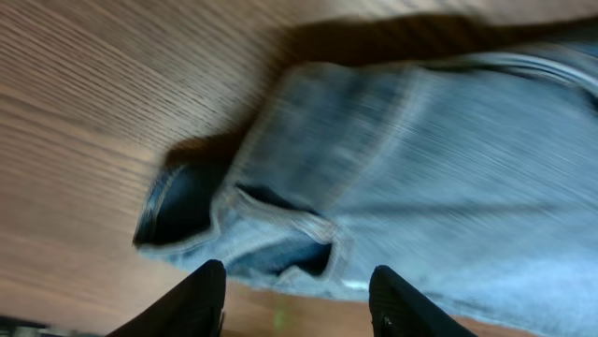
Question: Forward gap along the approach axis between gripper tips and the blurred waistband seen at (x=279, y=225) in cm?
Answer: around 4.5cm

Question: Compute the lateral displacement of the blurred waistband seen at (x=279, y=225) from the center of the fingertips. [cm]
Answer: left: 0.9cm

